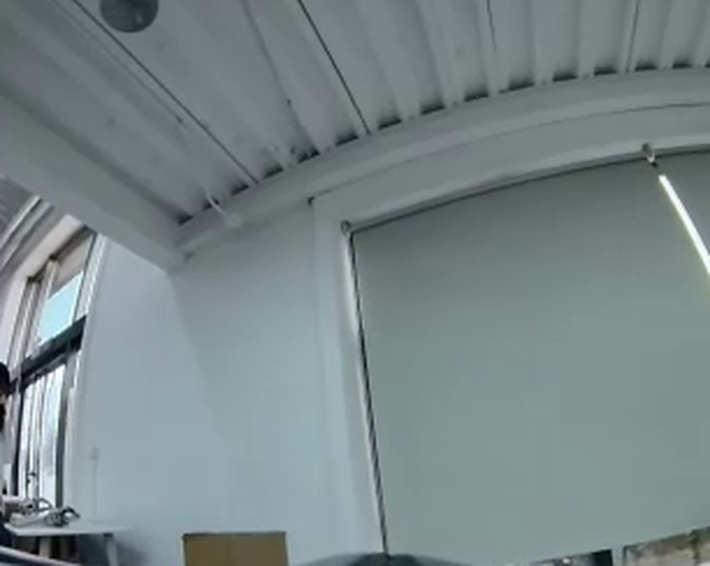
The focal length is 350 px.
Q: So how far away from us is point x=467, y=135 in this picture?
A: around 178 centimetres
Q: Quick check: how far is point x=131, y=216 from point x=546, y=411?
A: around 248 centimetres
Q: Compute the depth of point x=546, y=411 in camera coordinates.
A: around 122 centimetres
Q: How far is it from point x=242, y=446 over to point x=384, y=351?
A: around 83 centimetres
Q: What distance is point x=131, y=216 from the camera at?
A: around 206 centimetres
